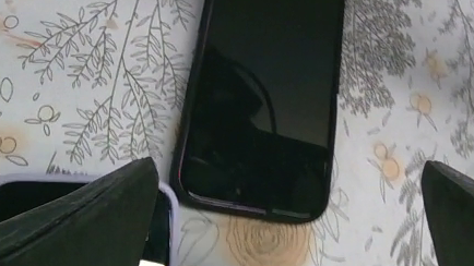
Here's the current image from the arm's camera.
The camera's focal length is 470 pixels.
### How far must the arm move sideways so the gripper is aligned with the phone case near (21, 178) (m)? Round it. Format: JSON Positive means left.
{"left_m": 0.10}

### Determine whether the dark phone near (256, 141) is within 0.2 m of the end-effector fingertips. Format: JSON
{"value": true}

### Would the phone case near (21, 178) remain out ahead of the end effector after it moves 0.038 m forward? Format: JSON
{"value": false}

